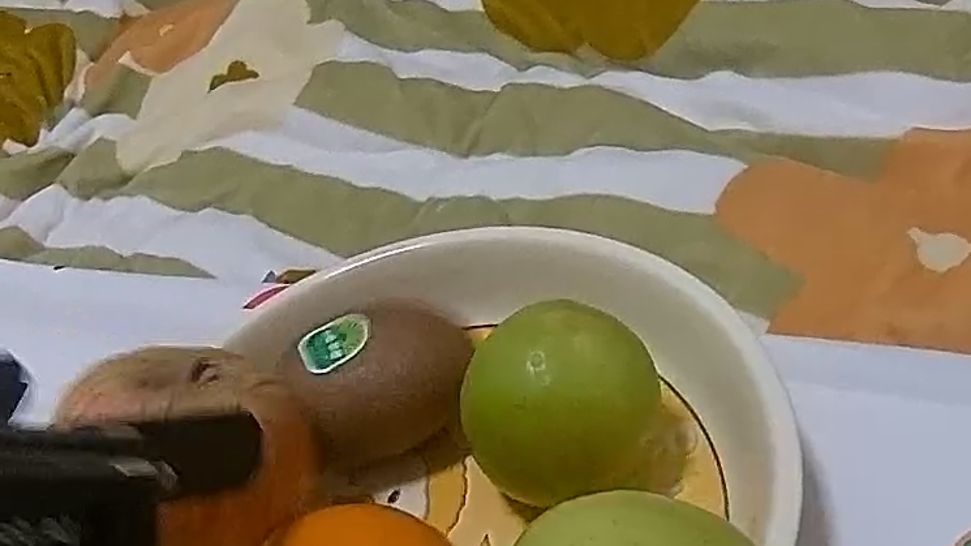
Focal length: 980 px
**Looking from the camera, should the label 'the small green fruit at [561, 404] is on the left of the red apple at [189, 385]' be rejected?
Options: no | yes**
yes

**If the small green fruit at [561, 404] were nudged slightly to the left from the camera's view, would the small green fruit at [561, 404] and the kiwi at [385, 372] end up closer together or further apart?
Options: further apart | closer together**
closer together

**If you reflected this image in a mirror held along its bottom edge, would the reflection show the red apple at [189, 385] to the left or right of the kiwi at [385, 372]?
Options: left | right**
left

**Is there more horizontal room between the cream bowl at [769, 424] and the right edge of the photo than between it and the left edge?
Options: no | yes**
no

